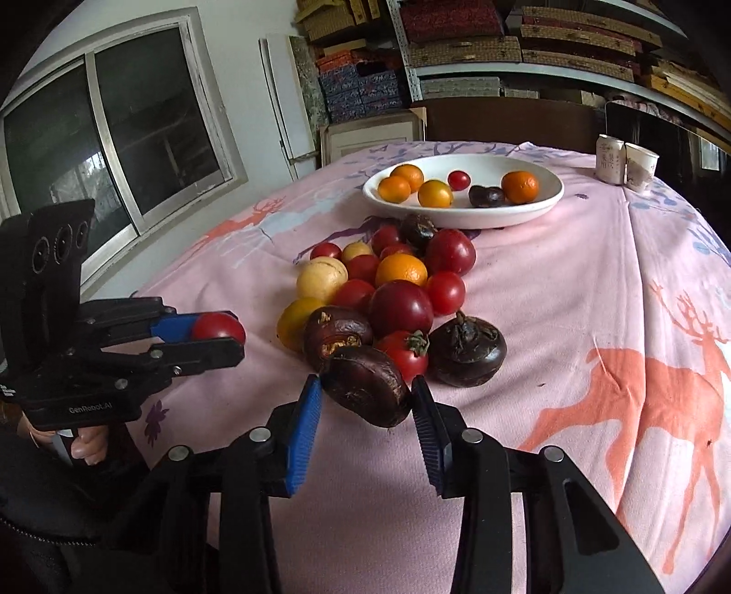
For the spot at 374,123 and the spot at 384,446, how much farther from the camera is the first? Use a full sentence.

The depth gap between the spot at 384,446 and the farther spot at 374,123 is 1.13m.

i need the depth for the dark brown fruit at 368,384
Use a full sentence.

Along the camera's viewing axis, the dark brown fruit at 368,384 is 0.11m out.

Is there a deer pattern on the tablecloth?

Yes, the tablecloth has deer printed on it.

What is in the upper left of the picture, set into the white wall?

A window with a light-colored frame

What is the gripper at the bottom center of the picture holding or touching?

It has a dark brown, wrinkled fruit between its two jaws.

